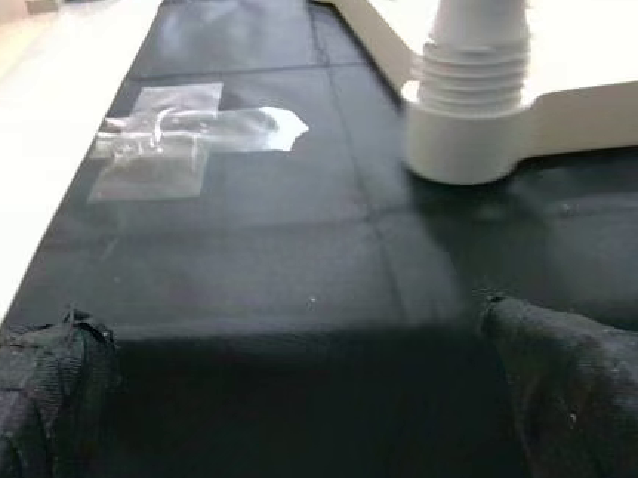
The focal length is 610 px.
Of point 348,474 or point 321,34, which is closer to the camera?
point 348,474

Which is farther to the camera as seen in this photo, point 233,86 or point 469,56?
point 233,86

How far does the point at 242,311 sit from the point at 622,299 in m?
0.136

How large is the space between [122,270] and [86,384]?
18.6 cm

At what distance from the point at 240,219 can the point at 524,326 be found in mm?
211

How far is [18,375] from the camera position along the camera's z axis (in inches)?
2.76

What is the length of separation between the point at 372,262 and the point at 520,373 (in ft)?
0.525

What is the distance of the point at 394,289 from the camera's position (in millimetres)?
239

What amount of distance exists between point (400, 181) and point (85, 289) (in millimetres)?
156

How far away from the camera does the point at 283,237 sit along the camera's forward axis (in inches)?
10.81

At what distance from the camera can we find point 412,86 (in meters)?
0.286

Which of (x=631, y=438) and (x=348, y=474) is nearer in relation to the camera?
(x=631, y=438)

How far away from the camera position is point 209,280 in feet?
0.822

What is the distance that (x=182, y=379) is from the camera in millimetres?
220

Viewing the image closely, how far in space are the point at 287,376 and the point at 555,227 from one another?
125mm

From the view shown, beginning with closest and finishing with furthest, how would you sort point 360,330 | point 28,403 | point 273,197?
1. point 28,403
2. point 360,330
3. point 273,197

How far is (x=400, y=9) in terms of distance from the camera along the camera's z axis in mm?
422

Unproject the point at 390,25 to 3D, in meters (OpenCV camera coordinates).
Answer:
(0.044, -0.133, 0.395)

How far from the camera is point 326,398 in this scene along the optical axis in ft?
0.739

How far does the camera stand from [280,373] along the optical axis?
222mm

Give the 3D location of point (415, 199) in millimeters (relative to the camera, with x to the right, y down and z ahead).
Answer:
(44, -18, 287)

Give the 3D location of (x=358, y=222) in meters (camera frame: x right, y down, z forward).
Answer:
(0.017, -0.007, 0.278)

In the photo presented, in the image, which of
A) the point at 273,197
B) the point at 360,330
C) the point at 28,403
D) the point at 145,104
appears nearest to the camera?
the point at 28,403
